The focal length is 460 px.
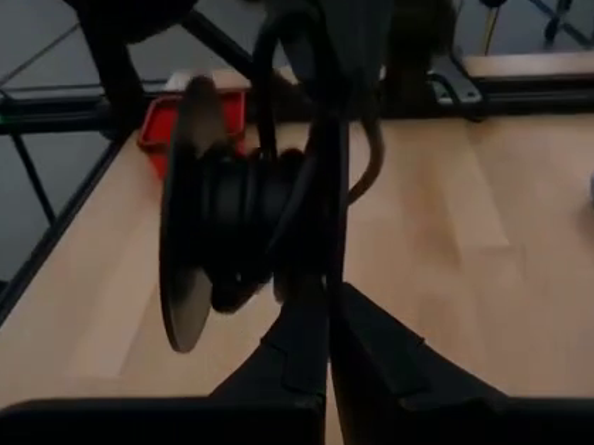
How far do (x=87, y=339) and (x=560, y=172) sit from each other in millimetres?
469

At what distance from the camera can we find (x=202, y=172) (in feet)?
0.369

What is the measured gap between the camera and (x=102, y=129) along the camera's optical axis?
0.612 metres

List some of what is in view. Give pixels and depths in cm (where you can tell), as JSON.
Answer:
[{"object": "cable", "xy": [316, 136]}, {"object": "black spool-like disc", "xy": [207, 221], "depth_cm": 10.9}]

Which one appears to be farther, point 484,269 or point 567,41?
point 567,41

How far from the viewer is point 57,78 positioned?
2.952 m

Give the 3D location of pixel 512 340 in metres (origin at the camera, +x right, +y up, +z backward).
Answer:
(0.151, -0.083, -0.326)

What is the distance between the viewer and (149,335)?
13.88 inches

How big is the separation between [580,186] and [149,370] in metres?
0.425

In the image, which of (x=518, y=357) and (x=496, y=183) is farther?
(x=496, y=183)

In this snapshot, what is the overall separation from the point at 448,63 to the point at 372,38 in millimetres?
559

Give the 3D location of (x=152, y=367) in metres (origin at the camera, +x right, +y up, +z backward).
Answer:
(-0.105, -0.105, -0.330)

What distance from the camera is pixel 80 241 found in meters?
0.444

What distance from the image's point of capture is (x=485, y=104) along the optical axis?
556mm

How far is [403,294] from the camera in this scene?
36.6 cm

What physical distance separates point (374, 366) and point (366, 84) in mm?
57

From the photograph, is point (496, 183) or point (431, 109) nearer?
point (496, 183)

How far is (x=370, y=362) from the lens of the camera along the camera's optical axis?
0.227 ft
